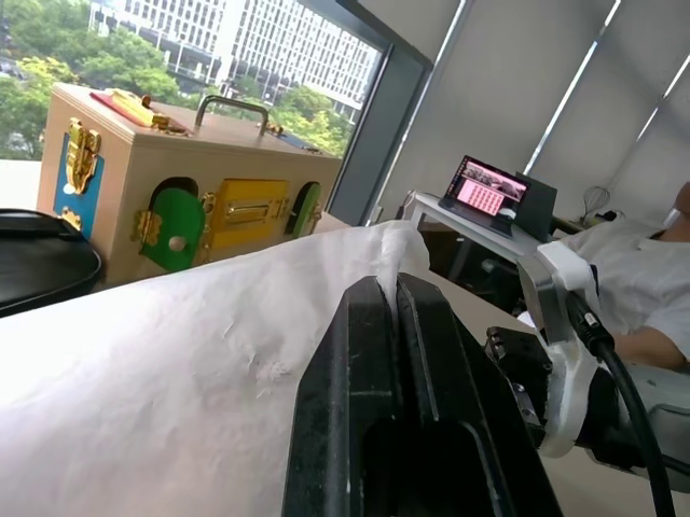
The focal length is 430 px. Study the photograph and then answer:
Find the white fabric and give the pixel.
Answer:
(163, 377)

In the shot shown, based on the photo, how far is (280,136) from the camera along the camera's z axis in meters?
0.533

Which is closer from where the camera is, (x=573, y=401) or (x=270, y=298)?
(x=270, y=298)

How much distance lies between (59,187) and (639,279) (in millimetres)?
1037

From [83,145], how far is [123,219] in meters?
0.068

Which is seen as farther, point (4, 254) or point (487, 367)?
point (4, 254)

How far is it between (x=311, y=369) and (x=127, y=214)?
325 millimetres

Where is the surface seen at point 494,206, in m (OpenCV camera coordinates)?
(0.554, -0.212, 1.602)

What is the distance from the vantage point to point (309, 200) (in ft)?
1.745

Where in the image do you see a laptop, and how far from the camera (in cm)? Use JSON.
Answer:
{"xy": [491, 194], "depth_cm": 159.8}

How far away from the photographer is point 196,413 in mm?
81

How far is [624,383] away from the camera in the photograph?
0.189 meters

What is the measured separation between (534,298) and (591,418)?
72 mm

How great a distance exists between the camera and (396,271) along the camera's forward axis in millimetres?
91

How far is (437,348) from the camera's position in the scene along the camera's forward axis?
67 mm

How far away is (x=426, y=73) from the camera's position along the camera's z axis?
1.488 meters

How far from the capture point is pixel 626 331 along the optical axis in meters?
0.910

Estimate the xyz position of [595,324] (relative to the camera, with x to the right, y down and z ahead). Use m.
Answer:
(0.115, 0.029, 0.196)

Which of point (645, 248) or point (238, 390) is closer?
point (238, 390)
